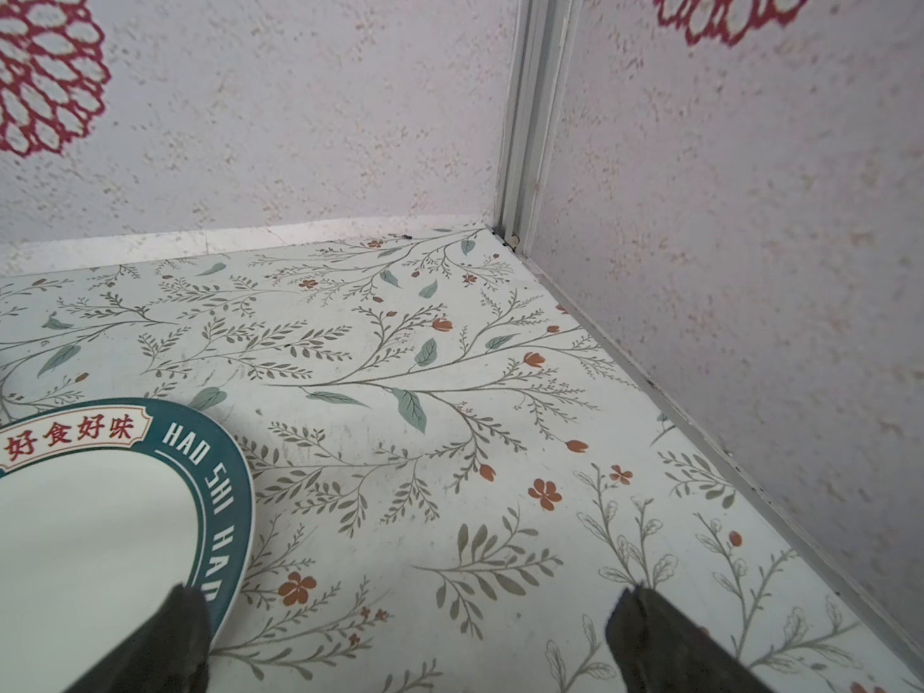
Would swinging the camera right bring the lettered plate at (x=13, y=556) closer to the middle of the image? Return JSON.
=> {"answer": "no"}
Scanning this image right to left, as in Arabic, would you reach the lettered plate at (x=13, y=556) before or after the centre? Return JSON.
=> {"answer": "after"}
